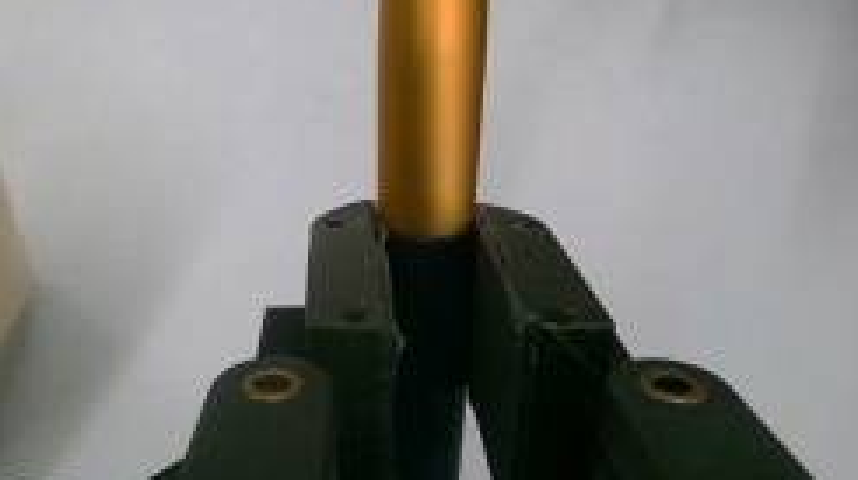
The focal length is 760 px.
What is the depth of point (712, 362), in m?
0.255
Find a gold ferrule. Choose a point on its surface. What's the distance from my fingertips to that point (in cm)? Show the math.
Where the fingertips would meet: pixel (415, 306), depth ≈ 11.2 cm
Gold ferrule: pixel (411, 12), depth ≈ 7.9 cm
Forward = object depth - fingertip depth = 7.9 - 11.2 = -3.3 cm
Right of the fingertips ≈ -0.4 cm
Down from the fingertips ≈ -3.3 cm
Distance = √(forward² + right² + down²) = √((-3.3)² + (-0.4)² + (-3.3)²) = 4.7 cm
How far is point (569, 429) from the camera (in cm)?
7.7
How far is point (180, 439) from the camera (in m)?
0.209
